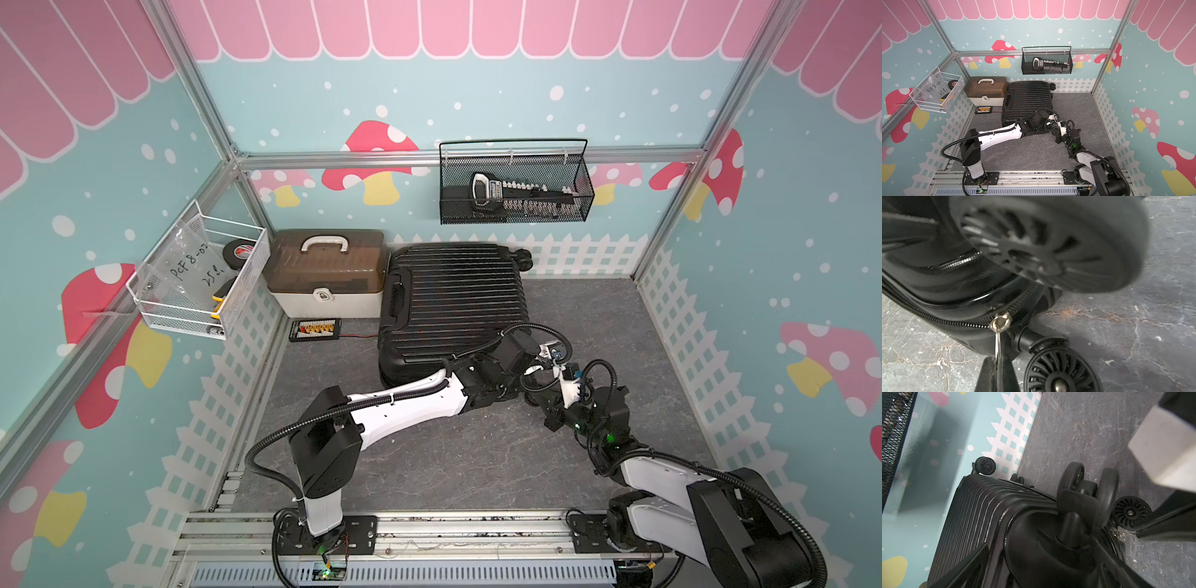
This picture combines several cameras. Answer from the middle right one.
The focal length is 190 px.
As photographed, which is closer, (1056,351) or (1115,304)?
(1056,351)

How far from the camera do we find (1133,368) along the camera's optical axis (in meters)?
0.191

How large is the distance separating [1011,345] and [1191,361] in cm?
14.5

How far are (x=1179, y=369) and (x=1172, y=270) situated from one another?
10.0 cm

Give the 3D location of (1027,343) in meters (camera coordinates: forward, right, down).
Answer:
(0.191, -0.013, 0.044)

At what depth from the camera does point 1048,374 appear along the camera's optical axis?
17.6 centimetres

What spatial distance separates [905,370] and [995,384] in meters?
0.202

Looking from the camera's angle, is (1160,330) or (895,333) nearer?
(1160,330)

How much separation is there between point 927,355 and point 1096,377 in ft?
0.610

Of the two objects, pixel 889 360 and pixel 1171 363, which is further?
pixel 889 360

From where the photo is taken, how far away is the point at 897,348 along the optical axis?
0.232 m

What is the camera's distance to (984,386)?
79mm

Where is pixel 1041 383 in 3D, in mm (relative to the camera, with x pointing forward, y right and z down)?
(173, 0, 68)

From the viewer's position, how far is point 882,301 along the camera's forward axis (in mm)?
287

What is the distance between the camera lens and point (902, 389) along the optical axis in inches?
7.97

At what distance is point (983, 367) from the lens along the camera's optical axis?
89mm

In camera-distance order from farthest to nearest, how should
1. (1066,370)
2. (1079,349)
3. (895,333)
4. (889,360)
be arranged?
1. (895,333)
2. (889,360)
3. (1079,349)
4. (1066,370)

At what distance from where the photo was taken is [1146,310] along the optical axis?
21.7cm

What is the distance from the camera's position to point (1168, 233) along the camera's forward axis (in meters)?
0.267

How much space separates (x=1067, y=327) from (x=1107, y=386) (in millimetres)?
57

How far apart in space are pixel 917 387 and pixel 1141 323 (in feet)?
0.790

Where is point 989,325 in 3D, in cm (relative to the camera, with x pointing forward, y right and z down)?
(14.4, -3.9, 2.2)

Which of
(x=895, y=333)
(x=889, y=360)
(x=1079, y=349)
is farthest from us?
(x=895, y=333)
